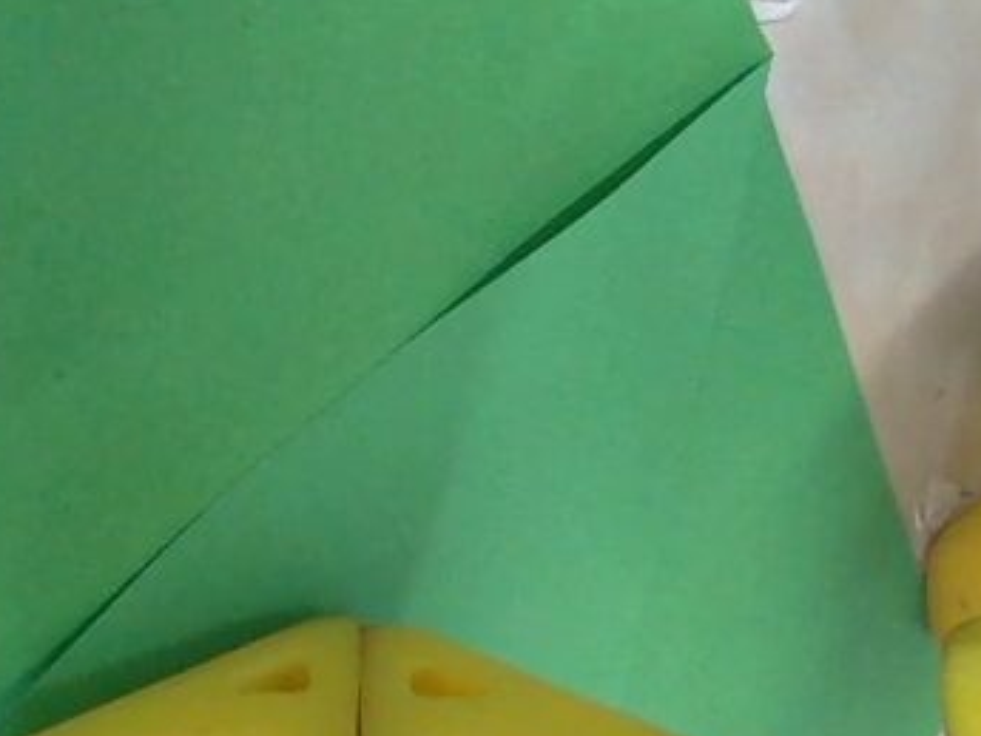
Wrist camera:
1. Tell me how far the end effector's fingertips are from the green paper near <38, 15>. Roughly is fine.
2 in.
